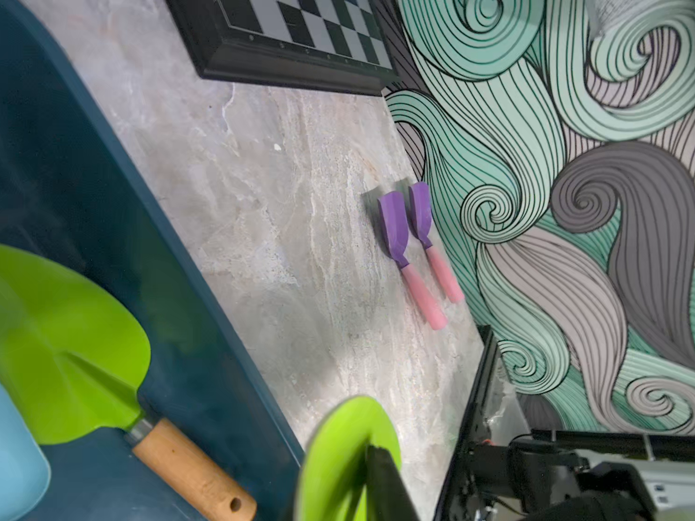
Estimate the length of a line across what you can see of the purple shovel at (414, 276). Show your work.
Physical size: about 19.5 cm
Edges: (385, 194), (433, 328)
Apparent size = sqrt((433 - 385)^2 + (328 - 194)^2) = 142 px
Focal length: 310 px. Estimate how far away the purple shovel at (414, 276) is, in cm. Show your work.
Distance = focal length * physical size / apparent size = 310 * 19.5 / 142 = 42.6 cm
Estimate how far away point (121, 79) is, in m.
0.224
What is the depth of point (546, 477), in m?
0.393
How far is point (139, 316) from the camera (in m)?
0.194
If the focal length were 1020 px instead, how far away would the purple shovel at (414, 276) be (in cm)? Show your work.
Distance = focal length * physical size / apparent size = 1020 * 19.5 / 142 = 140.1 cm
